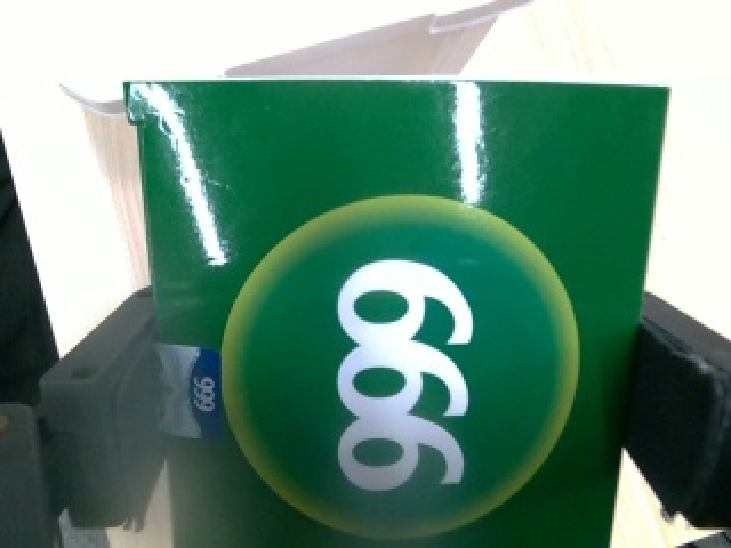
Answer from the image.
The scene depth at the point at (368, 368) is 75 millimetres.
From the lens, the point at (702, 245) is about 290 millimetres away.
The point at (585, 199) is at a depth of 72 millimetres.
The depth of the point at (371, 131) is 69 millimetres.
From where the picture was taken, the point at (225, 329) is about 74 millimetres away.
The depth of the point at (597, 400) is 79 millimetres.
From the viewpoint of this photo, the point at (693, 334) is 75 millimetres away.
